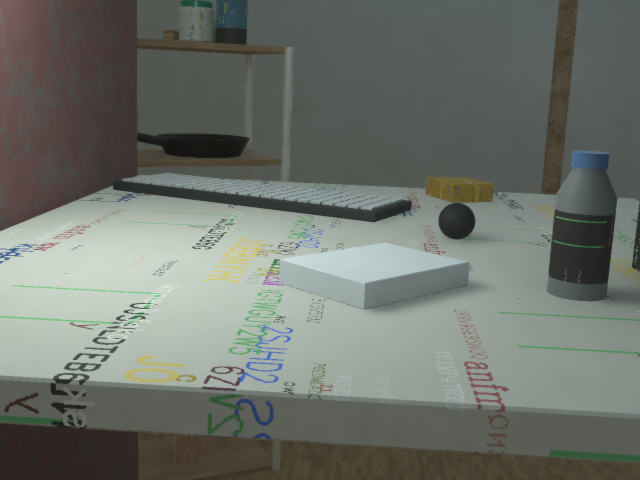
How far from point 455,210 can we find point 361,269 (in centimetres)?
28.3

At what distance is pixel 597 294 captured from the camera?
2.283 ft

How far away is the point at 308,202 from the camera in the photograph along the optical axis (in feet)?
3.590

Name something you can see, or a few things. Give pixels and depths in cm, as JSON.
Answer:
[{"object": "ball", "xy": [456, 221], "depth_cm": 92.6}]

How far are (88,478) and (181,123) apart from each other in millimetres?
3856

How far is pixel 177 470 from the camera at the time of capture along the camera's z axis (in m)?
2.149

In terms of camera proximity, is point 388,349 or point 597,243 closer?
point 388,349

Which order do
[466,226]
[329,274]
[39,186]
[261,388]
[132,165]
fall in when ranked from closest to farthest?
[261,388], [329,274], [466,226], [39,186], [132,165]

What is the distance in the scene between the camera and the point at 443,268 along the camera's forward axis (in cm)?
70.2

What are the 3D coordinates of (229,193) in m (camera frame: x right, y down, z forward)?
(-0.128, -0.066, 1.147)

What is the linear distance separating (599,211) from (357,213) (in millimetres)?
414

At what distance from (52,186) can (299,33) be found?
3.712 metres

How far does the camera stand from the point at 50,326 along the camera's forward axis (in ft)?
1.860

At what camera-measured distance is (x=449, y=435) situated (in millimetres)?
462

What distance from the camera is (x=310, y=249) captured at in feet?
2.822

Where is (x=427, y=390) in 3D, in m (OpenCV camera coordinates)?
(0.063, 0.089, 0.477)

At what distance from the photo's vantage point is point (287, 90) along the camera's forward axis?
2004mm
